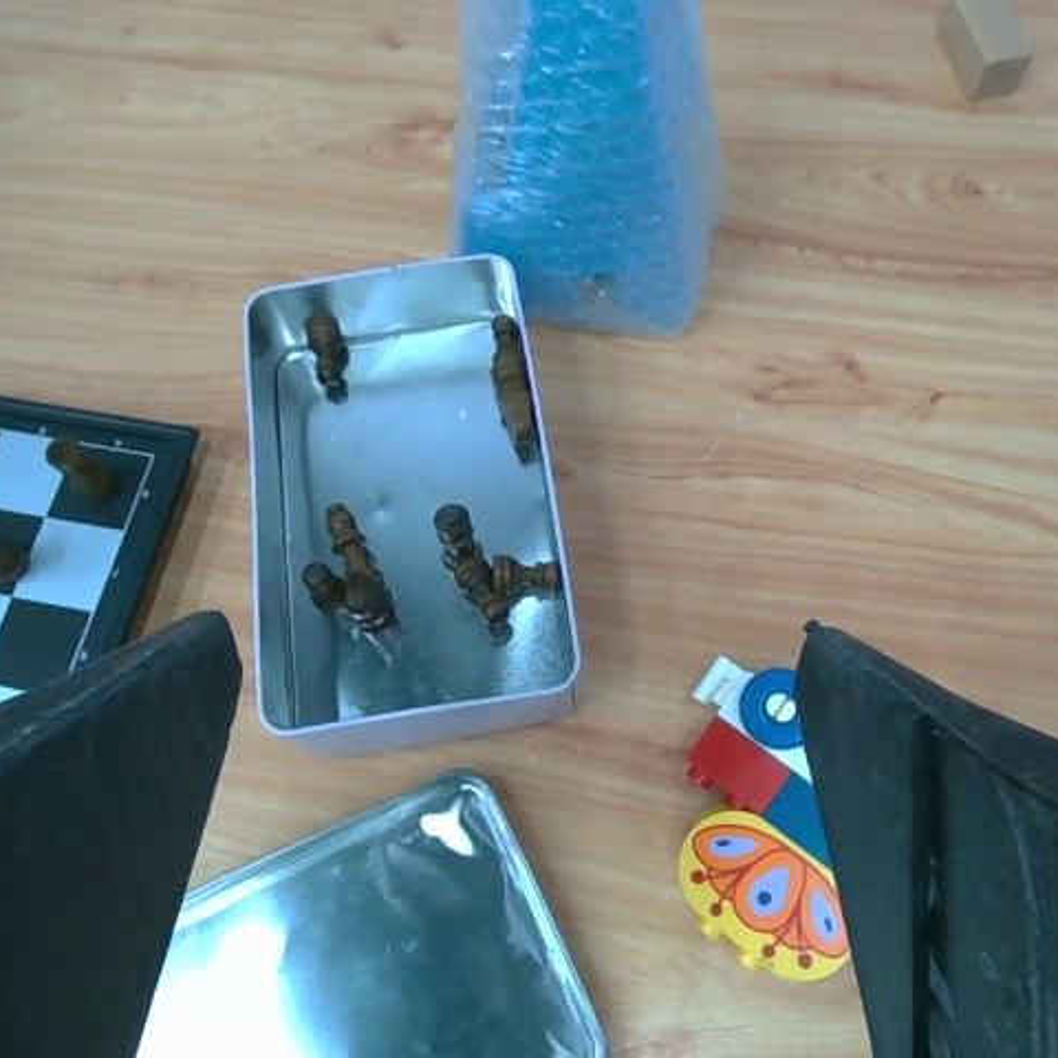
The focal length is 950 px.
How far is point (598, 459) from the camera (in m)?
0.42
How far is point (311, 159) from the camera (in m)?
0.49
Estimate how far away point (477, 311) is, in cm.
43.5
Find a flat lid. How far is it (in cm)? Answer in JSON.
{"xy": [375, 937], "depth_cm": 34.4}
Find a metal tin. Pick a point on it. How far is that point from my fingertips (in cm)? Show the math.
Where the fingertips would meet: pixel (512, 638), depth ~ 14.9 cm
Metal tin: pixel (281, 530), depth ~ 38.8 cm
Forward = object depth - fingertip depth = 38.8 - 14.9 = 23.9 cm
Right of the fingertips ~ -10.4 cm
Down from the fingertips ~ -1.5 cm
Total distance = sqrt(forward**2 + right**2 + down**2) = sqrt(23.9**2 + (-10.4)**2 + (-1.5)**2) = 26.1 cm
